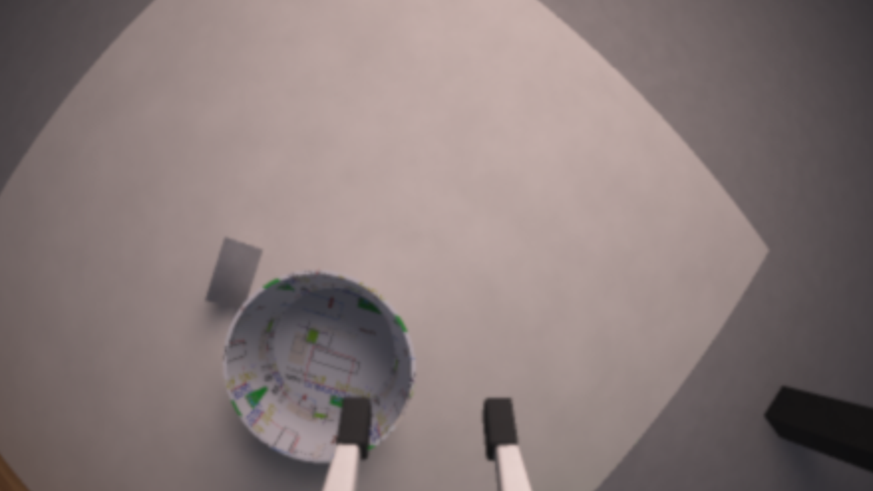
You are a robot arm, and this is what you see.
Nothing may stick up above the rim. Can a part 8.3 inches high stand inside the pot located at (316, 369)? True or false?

false

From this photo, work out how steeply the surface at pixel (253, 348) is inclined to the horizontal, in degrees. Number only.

84

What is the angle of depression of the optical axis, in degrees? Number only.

82

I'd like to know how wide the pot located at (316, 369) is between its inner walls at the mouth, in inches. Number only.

6.3

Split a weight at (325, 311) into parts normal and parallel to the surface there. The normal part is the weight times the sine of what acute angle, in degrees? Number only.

90

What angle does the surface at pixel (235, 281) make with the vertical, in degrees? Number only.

38

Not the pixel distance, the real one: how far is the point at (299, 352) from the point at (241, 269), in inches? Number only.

4.4

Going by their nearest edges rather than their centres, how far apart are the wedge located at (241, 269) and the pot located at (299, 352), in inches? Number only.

1.6

